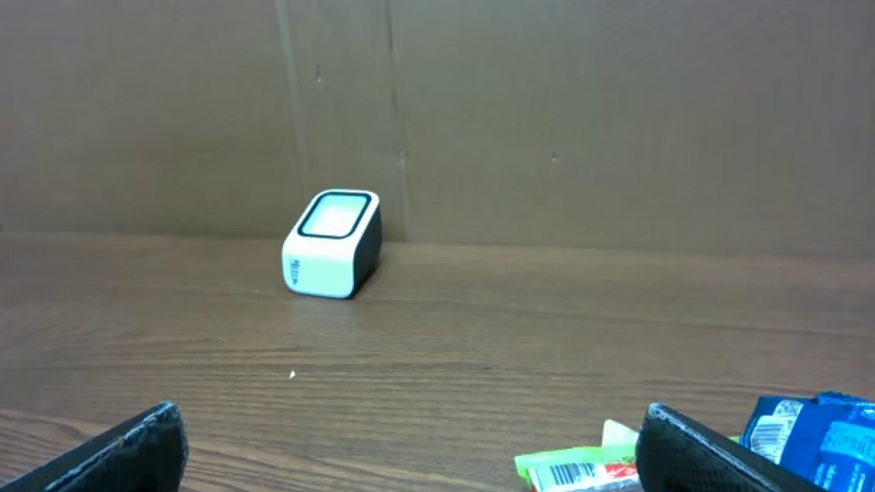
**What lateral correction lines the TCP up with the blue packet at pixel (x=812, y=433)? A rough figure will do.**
It comes to 0.17 m to the right.

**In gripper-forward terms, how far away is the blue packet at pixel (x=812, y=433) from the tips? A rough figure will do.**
It's 0.08 m.

